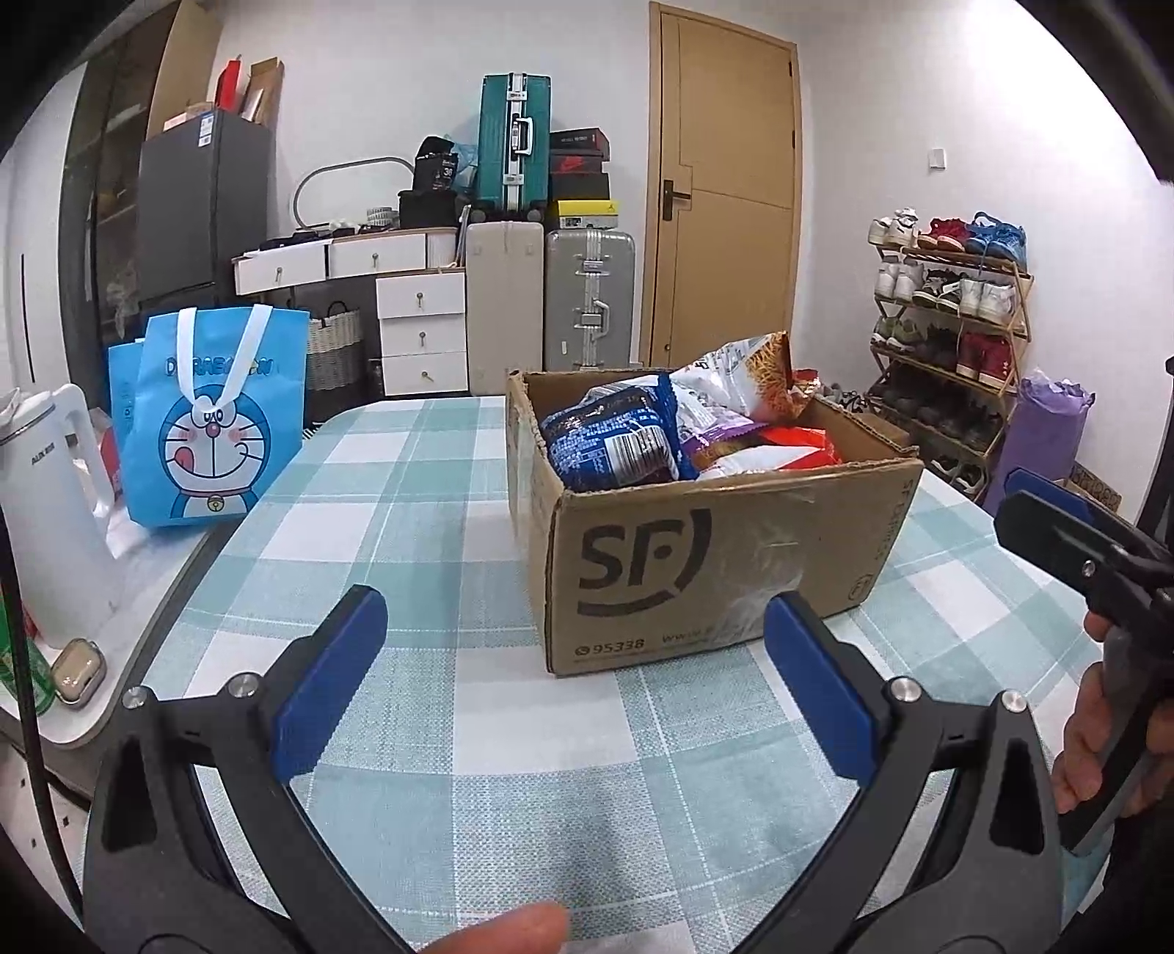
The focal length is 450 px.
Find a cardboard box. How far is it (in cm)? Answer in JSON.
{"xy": [633, 574], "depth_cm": 20.6}
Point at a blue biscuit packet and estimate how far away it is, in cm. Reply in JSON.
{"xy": [621, 439], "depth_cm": 21.2}
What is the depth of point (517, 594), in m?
0.31
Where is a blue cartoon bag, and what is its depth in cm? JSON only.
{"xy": [221, 376], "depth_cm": 46.0}
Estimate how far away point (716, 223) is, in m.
2.90
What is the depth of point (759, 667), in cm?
24.5
